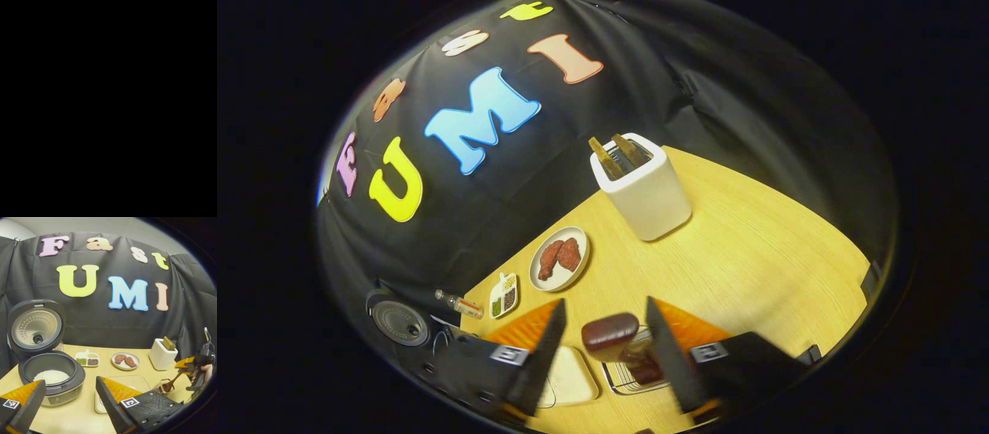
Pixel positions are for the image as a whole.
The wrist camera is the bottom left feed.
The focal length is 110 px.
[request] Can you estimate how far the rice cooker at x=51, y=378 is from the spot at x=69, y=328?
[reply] distance from the spot at x=69, y=328 to the rice cooker at x=51, y=378 is roughly 22 inches
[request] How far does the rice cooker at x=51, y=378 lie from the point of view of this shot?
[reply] The camera is separated from the rice cooker at x=51, y=378 by 14 inches.
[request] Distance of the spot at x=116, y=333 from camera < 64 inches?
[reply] Yes
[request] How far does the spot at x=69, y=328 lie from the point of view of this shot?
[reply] Relative to the camera, the spot at x=69, y=328 sits at a depth of 33 inches.
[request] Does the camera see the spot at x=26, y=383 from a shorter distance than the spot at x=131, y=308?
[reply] Yes
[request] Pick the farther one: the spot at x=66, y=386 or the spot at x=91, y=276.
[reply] For the spot at x=66, y=386 versus the spot at x=91, y=276, the deeper object is the spot at x=91, y=276.
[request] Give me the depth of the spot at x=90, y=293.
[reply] Along the camera's viewing axis, the spot at x=90, y=293 is 32 inches out.
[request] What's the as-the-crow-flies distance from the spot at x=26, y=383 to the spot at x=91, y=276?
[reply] The straight-line distance between the spot at x=26, y=383 and the spot at x=91, y=276 is 35 inches.
